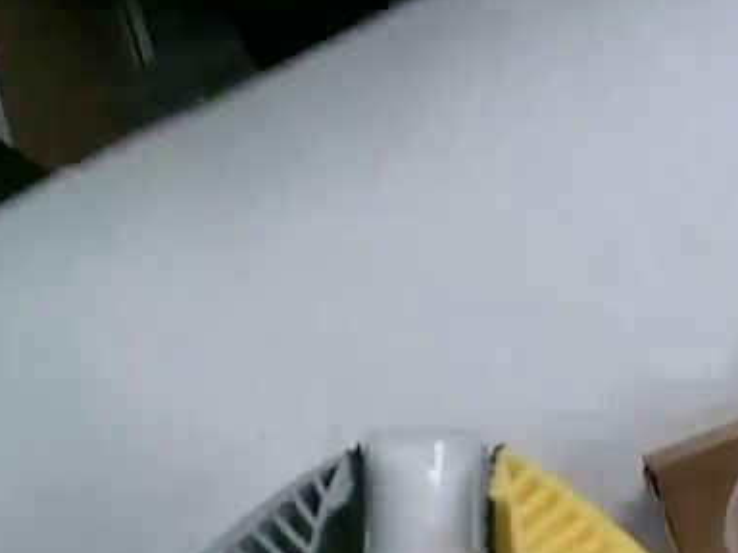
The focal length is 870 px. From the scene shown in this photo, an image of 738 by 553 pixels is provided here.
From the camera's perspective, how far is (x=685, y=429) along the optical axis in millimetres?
315

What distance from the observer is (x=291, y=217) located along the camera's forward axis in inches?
15.71

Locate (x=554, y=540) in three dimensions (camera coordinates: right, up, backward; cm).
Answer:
(2.4, -3.5, -11.2)

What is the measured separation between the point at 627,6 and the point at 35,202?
0.975 ft

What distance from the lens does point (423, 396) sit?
1.152 ft

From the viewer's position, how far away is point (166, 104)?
4.547 ft

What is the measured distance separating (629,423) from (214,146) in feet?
0.763

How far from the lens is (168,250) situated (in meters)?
0.418

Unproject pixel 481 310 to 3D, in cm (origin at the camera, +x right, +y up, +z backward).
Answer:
(4.6, -1.4, -35.7)

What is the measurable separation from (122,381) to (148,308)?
0.116ft

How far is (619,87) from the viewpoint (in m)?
0.372

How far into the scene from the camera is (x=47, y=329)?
0.426 metres

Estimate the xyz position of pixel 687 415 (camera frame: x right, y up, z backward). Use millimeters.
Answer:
(118, -52, -316)

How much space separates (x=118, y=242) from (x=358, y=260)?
0.408ft

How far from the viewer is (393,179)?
38.9 cm

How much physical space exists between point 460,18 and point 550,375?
17.5 centimetres

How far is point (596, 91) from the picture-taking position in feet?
1.231

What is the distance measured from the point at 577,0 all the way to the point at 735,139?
0.318ft
